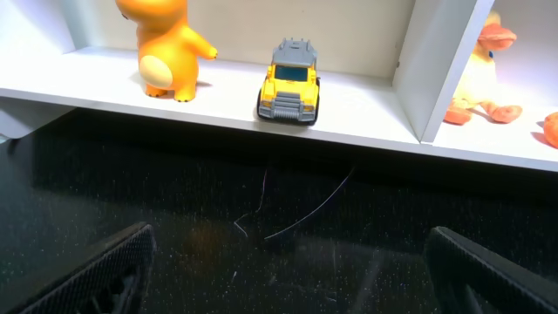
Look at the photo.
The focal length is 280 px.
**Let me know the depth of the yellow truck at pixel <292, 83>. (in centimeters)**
Maybe 27.5 centimeters.

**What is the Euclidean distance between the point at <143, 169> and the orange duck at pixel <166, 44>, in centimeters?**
16.7 centimeters or so.

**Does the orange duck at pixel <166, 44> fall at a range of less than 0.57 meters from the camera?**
Yes.

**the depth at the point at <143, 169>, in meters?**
I'd estimate 0.374 meters.

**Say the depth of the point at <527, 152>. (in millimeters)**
About 287 millimeters.

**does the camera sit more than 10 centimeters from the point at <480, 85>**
Yes.

